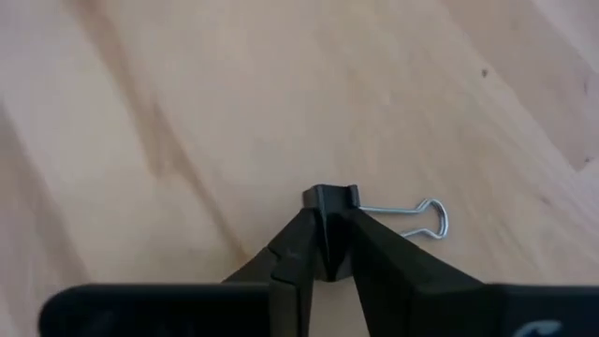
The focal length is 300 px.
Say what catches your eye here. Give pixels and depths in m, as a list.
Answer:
- small black clip (329,198): 0.096 m
- wooden desk (187,94): 0.098 m

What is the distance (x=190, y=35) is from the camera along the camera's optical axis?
0.102m

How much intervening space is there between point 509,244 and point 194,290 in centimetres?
10.9

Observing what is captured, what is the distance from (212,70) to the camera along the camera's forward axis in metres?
0.101

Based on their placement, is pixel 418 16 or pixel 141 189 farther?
pixel 418 16

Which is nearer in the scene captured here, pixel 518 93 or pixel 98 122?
pixel 98 122

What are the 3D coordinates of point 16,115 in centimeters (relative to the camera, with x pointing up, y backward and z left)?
(1.6, -8.9, 8.4)

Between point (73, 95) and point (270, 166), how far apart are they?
6.4cm

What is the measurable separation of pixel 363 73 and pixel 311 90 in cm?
2.1

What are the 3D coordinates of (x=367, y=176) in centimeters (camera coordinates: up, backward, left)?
(-0.2, -10.0, -2.2)

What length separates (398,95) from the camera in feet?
0.364

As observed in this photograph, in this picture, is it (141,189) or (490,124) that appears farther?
(490,124)

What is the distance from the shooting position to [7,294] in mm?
81

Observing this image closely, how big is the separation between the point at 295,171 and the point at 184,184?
3.5 centimetres

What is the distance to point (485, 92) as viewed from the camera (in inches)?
4.64

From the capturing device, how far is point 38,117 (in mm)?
90

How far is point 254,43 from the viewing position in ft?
0.345

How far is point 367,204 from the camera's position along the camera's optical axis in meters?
0.099
